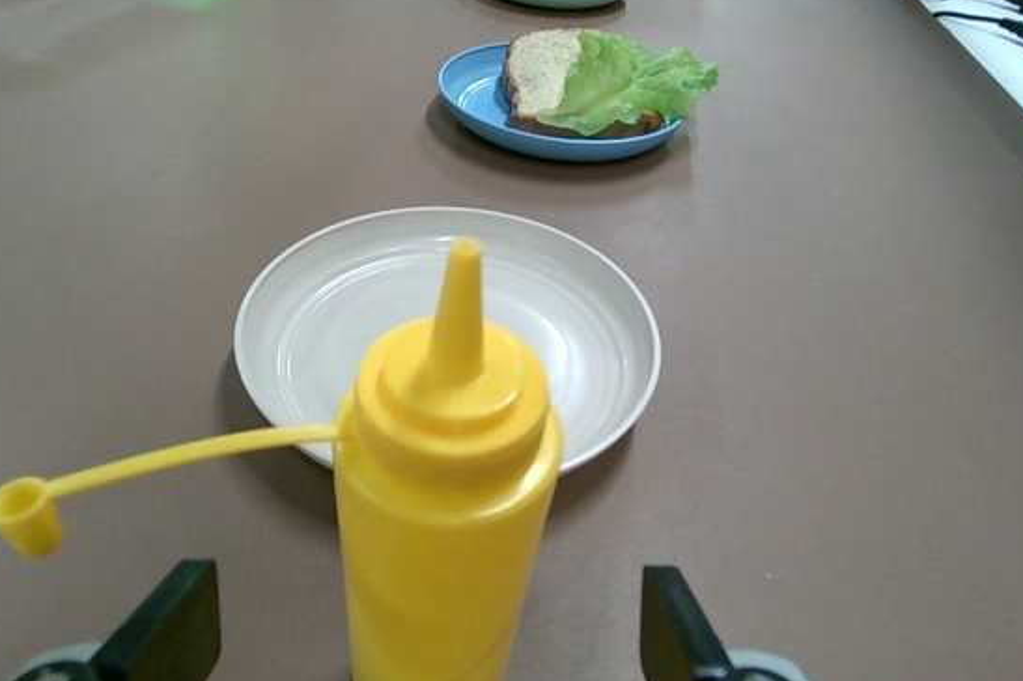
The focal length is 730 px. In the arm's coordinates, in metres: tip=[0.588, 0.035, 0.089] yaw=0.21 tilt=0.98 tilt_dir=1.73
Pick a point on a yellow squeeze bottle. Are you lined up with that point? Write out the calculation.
Yellow squeeze bottle: pixel (445, 512)
Going straight down, the gripper lands at: (436, 581)
Offset right in the image ≈ 0.001 m
Offset up in the image ≈ -0.009 m (measured parallel to the ground, though from here the point appears above the landing spot)
Image right, in the arm's axes = (cos(yaw), sin(yaw)) = (cos(0.21), sin(0.21)) = (0.978, 0.208)
Image up, in the arm's axes = (-sin(yaw), cos(yaw)) = (-0.208, 0.978)
Move = offset right × image right + offset up × image up = 0.001 × (0.978, 0.208) + (-0.009) × (-0.208, 0.978) = (0.003, -0.009) m
New position = tip + move = (0.588, 0.035) + (0.003, -0.009) = (0.591, 0.026) m
Distance to move = √(0.003² + (-0.009)²) = 0.009 m
Lined up (within 0.02 m)? 0.009 < 0.02, so yes
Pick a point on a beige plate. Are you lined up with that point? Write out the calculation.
Beige plate: pixel (602, 334)
Going straight down, the gripper lands at: (436, 581)
Offset right in the image ≈ 0.078 m
Offset up in the image ≈ 0.183 m
Image right, in the arm's axes = (cos(yaw), sin(yaw)) = (cos(0.21), sin(0.21)) = (0.978, 0.208)
Image up, in the arm's axes = (-sin(yaw), cos(yaw)) = (-0.208, 0.978)
Move = offset right × image right + offset up × image up = 0.078 × (0.978, 0.208) + 0.183 × (-0.208, 0.978) = (0.038, 0.195) m
New position = tip + move = (0.588, 0.035) + (0.038, 0.195) = (0.626, 0.230) m
Distance to move = √(0.038² + 0.195²) = 0.199 m
Lined up (within 0.02 m)? 0.199 ≥ 0.02, so no
